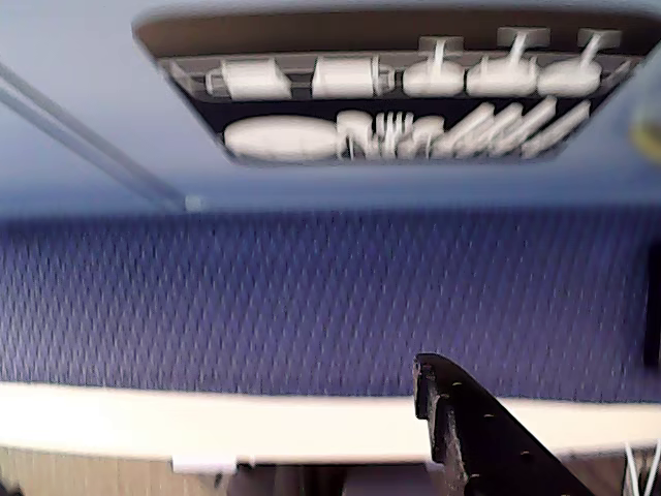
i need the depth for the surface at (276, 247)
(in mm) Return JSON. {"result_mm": 391}
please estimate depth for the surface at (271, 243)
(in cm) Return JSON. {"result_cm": 39.1}
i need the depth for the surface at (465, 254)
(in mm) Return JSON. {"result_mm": 384}
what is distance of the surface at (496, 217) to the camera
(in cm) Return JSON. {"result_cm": 38.6}
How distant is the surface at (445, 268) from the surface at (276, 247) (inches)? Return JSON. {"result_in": 3.8}
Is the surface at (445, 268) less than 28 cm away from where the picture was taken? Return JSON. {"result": false}
